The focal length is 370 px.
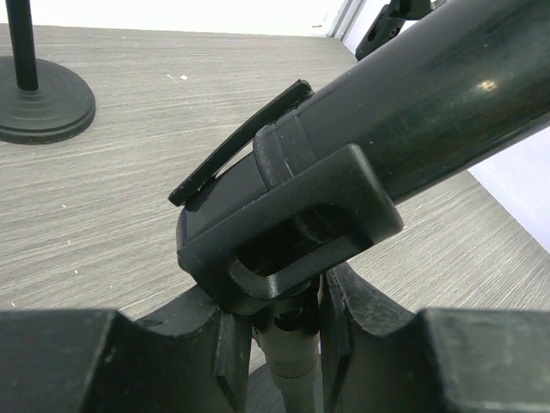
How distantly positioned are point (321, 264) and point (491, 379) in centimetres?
5.3

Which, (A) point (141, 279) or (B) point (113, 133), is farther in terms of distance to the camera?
(B) point (113, 133)

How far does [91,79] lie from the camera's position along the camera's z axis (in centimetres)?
41.9

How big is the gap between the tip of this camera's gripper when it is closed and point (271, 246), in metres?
0.068

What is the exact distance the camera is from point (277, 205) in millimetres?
76

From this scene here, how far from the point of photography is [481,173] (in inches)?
24.24

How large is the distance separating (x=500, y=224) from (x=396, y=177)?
1.859 ft

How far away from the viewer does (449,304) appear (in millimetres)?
405

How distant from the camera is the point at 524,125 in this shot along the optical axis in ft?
0.233

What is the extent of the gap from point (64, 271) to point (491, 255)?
1.628 ft

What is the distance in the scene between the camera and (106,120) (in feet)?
1.281

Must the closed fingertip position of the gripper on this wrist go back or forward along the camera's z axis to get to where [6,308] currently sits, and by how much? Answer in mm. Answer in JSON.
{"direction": "forward", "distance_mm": 107}

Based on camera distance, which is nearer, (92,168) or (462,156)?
(462,156)

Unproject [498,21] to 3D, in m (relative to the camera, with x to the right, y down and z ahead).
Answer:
(0.042, -0.035, 0.068)

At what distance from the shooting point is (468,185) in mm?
583

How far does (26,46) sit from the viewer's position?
32.3 centimetres

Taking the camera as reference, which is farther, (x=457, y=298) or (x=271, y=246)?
(x=457, y=298)

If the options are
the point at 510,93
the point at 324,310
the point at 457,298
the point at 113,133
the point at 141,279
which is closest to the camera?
the point at 510,93

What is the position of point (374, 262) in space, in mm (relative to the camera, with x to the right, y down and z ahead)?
(109, 62, 401)

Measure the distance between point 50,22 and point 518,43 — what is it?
53.8cm

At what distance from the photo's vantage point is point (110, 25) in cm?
50.6

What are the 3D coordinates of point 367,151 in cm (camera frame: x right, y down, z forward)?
(1.9, -1.1, 7.5)

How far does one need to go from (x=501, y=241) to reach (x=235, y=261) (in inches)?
21.74

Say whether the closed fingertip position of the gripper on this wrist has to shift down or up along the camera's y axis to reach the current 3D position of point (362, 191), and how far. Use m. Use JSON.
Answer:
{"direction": "up", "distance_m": 0.022}

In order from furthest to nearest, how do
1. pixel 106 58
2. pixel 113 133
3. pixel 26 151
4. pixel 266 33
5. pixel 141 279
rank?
pixel 266 33, pixel 106 58, pixel 113 133, pixel 26 151, pixel 141 279

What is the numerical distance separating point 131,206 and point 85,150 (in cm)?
7.5

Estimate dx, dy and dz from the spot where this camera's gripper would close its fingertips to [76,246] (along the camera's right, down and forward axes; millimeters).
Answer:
(-160, 13, 148)
